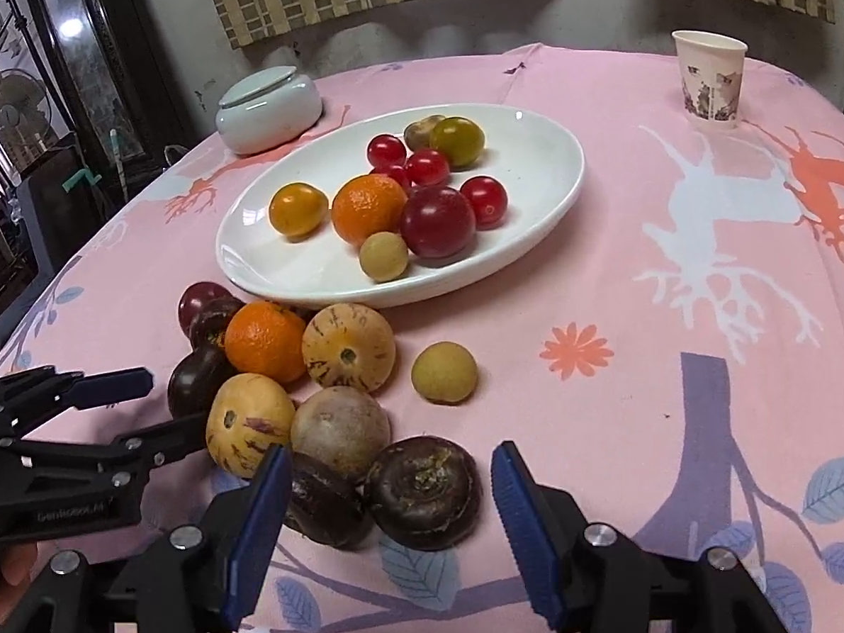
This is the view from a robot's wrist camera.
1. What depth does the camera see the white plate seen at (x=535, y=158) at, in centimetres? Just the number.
28.2
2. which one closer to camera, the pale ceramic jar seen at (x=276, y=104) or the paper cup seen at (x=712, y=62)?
paper cup
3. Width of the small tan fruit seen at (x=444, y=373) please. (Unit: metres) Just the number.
0.028
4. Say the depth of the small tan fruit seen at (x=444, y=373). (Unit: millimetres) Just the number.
178
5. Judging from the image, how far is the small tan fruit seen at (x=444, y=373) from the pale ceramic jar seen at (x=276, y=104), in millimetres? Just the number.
427
